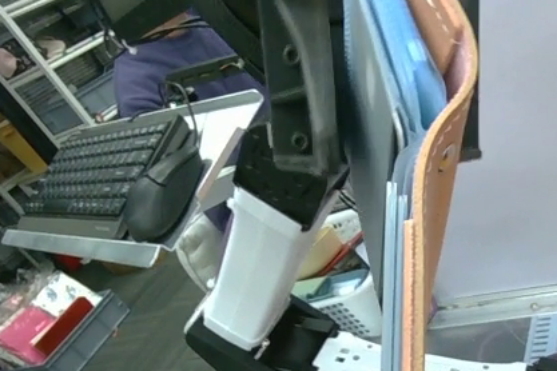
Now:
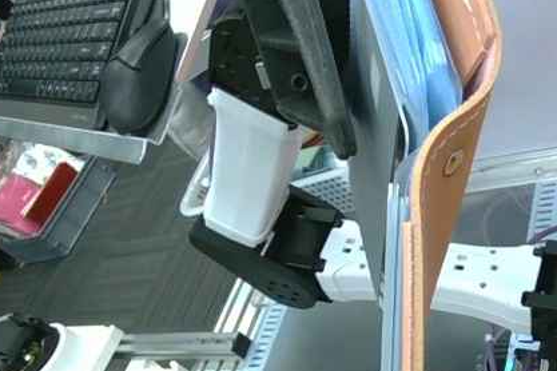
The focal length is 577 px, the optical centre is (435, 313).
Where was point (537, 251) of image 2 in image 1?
[530, 368]
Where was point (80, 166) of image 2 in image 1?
[97, 301]
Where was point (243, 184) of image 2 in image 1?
[248, 284]
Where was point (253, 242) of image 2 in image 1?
[248, 345]
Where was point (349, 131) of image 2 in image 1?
moved
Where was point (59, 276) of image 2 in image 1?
out of view
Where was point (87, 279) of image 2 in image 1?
out of view
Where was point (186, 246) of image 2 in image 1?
out of view
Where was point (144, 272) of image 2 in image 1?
out of view
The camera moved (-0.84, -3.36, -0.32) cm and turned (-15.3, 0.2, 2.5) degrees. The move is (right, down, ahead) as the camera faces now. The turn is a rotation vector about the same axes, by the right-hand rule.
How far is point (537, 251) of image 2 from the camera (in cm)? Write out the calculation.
In image 1: (530, 368)
Lens distortion: small
Corrected for the turn = (530, 368) rotated by (15.3, -0.2, -2.5) degrees = (528, 209)
Shift in y = 209 − 251 = -42 px
Pixels from centre = 209 − 313 = -104 px
Depth = (focal length × move down − pixels from centre × move ahead) / shift = (577 × (-3.36) − (-104) × (-0.32)) / (-42) = (-1938.72 − 33.28) / (-42) = -1972 / (-42) = 47.0 cm
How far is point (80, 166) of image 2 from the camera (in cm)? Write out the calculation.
In image 1: (97, 301)
Lens distortion: small
Corrected for the turn = (97, 301) rotated by (15.3, -0.2, -2.5) degrees = (77, 158)
Shift in y = 158 − 166 = -8 px, too small to triangulate
Depth ≈ 330.6 cm
